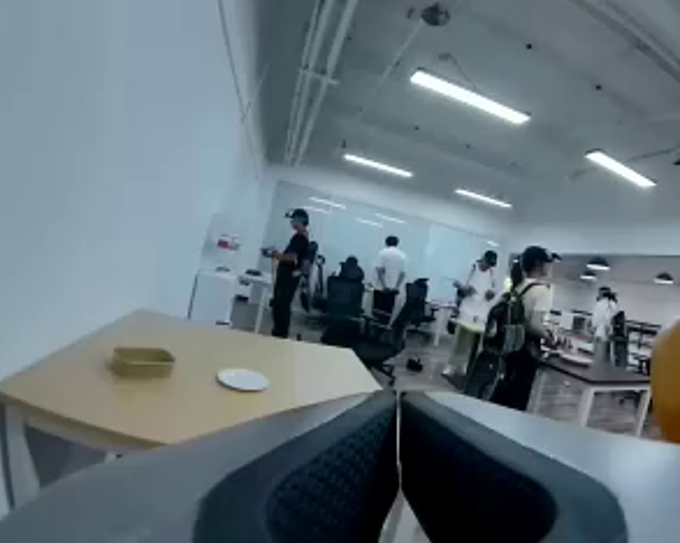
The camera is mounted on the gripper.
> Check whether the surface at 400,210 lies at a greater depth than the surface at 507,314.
Yes.
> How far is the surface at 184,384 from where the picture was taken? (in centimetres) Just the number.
91
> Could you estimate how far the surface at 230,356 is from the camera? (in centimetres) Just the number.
122
